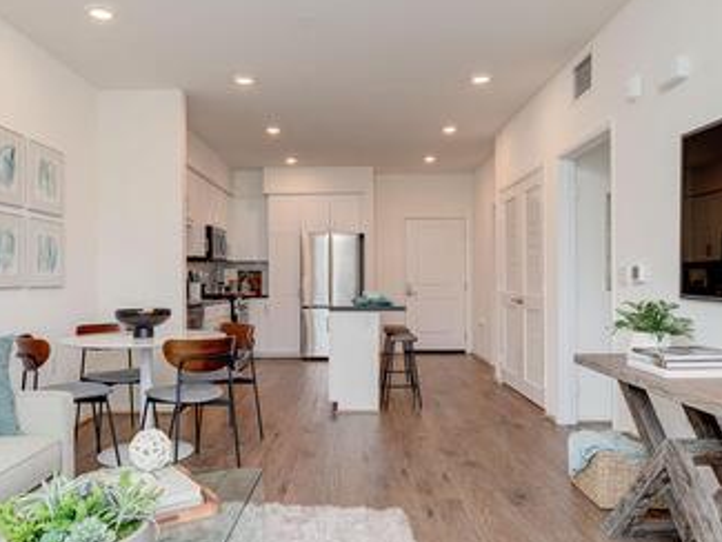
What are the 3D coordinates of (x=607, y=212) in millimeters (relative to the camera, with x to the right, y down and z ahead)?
(1919, -460, 4686)

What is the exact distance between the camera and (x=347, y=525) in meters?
2.65

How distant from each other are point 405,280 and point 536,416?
4.06 meters

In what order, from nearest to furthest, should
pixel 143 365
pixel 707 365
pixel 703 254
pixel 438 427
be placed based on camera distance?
pixel 707 365, pixel 703 254, pixel 143 365, pixel 438 427

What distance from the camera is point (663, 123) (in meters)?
3.11

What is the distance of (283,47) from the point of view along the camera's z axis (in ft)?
13.2

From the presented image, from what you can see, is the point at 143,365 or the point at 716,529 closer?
the point at 716,529

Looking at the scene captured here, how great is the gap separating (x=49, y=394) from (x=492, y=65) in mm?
3613

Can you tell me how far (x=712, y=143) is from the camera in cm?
265

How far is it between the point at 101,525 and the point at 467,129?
18.6 ft

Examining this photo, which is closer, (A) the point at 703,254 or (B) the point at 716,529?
(B) the point at 716,529

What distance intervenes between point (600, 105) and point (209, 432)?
3.48 m

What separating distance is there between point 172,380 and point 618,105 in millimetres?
3891

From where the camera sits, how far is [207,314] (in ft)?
22.0

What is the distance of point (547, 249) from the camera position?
4799 millimetres

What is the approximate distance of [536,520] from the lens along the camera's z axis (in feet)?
9.16

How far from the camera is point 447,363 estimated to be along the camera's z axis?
7.85m

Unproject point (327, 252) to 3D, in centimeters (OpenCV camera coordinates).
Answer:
(-46, -25, 789)

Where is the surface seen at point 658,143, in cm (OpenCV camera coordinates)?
(156, -67, 317)

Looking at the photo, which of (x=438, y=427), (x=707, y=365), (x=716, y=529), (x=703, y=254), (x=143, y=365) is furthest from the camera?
(x=438, y=427)

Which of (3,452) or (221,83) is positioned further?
(221,83)

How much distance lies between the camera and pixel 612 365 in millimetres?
2600

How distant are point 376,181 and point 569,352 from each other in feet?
15.7
